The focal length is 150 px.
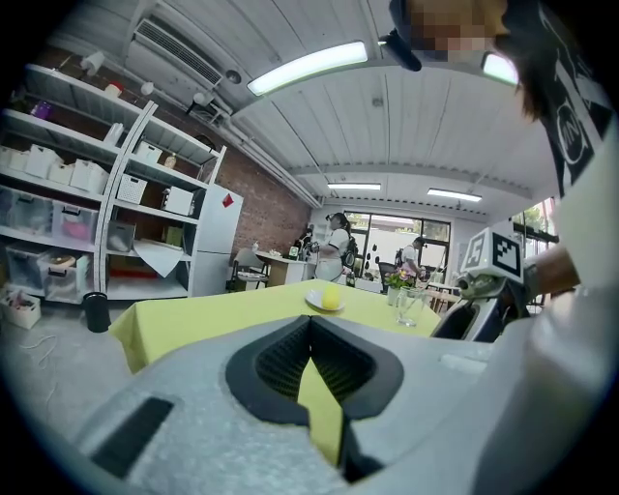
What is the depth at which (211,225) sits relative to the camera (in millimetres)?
1588

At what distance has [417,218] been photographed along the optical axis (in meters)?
3.894

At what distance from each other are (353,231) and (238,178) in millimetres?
3603

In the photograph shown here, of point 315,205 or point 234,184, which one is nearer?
point 234,184

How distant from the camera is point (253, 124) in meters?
2.001

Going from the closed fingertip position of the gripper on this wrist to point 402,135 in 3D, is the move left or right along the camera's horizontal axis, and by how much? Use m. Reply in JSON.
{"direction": "right", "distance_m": 1.397}

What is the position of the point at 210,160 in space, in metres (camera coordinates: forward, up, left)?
(1.549, 1.104, 1.309)

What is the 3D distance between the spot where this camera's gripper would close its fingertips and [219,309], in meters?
0.238

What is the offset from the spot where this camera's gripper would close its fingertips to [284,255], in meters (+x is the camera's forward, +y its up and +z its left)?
(2.323, -0.136, 0.429)

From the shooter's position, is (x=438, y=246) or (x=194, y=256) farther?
(x=438, y=246)

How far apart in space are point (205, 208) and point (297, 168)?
2.539 metres

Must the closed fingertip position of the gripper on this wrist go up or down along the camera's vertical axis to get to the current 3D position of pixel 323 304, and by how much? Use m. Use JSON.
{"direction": "down", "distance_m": 0.100}

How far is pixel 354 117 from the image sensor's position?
64.08 inches

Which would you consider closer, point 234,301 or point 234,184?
point 234,301

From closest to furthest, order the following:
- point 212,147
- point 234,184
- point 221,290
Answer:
point 212,147 → point 221,290 → point 234,184

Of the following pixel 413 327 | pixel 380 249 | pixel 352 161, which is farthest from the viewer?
pixel 380 249

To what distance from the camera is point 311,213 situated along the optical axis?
4.993 meters

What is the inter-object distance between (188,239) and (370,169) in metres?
3.280

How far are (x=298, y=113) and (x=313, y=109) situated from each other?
250 mm

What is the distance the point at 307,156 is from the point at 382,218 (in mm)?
2988

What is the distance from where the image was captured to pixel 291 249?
2.449m

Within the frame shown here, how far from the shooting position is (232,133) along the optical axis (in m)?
1.781

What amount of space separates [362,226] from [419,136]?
3114mm

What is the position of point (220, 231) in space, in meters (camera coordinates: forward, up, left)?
(1.703, 0.167, 1.154)

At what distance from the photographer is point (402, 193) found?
3414mm

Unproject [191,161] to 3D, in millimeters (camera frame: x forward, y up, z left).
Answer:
(1550, 1159, 1648)

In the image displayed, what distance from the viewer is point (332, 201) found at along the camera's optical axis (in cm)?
473.7
